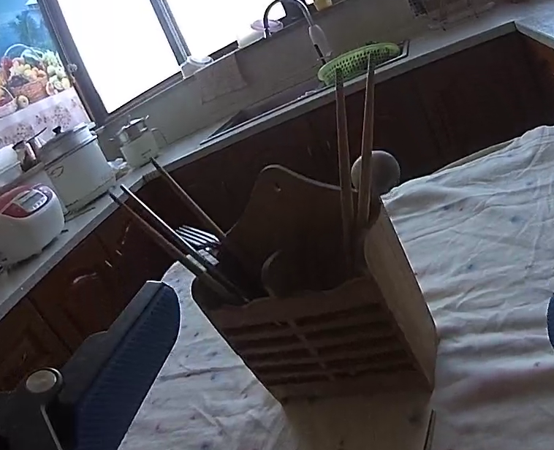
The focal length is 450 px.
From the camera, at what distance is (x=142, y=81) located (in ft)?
7.60

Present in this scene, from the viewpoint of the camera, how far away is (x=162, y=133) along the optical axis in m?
2.16

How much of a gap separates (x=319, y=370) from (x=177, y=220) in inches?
57.81

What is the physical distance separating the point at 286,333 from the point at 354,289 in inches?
2.85

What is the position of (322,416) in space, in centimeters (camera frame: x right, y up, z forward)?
(3.1, -15.7, 34.5)

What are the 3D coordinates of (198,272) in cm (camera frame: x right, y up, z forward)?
(-6.0, -3.7, 34.2)

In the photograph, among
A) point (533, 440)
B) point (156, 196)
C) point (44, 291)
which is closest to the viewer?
point (533, 440)

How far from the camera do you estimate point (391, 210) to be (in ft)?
1.87

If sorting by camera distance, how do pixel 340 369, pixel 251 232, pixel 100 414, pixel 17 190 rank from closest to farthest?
pixel 100 414, pixel 340 369, pixel 251 232, pixel 17 190

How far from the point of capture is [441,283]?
1.327 ft

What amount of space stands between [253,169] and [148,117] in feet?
3.12

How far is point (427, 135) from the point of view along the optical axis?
1308mm

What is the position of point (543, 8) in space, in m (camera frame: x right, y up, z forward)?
(0.756, 0.615, 1.021)

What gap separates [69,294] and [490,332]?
124.2 cm

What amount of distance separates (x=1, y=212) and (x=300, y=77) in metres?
1.30

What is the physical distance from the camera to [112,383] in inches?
3.34

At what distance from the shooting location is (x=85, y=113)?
2.40m

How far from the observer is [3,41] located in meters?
1.90

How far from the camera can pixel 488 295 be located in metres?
0.35

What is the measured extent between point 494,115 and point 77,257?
1.36m

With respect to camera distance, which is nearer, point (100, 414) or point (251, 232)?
point (100, 414)

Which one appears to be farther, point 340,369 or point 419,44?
point 419,44
